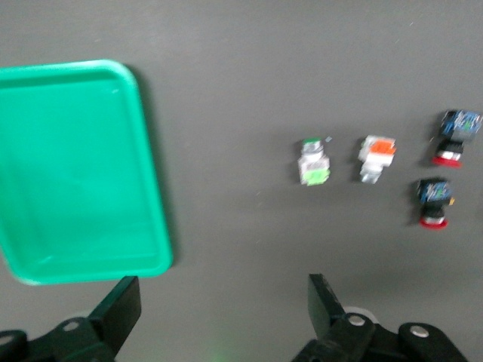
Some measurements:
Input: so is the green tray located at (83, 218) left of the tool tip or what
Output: Yes
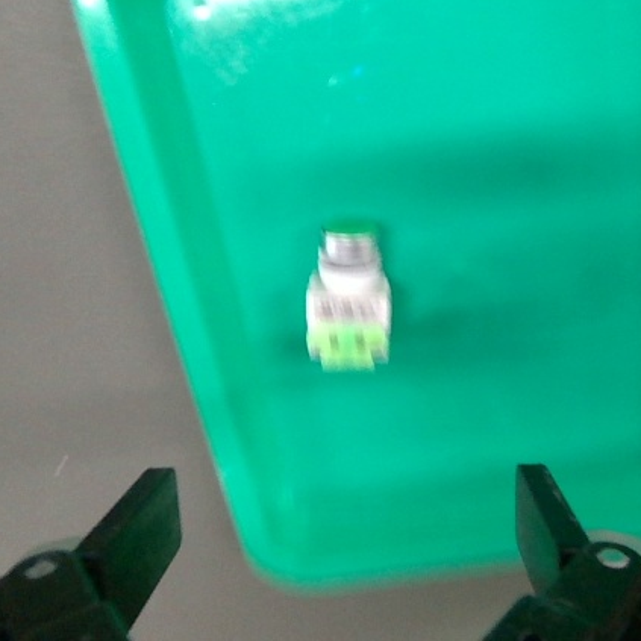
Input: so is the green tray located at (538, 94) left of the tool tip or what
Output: No
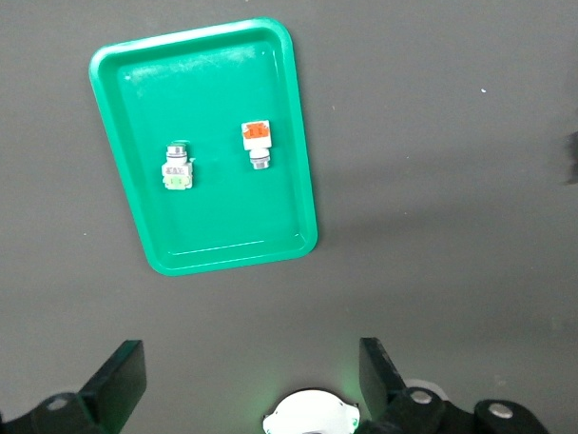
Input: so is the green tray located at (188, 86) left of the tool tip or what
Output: Yes
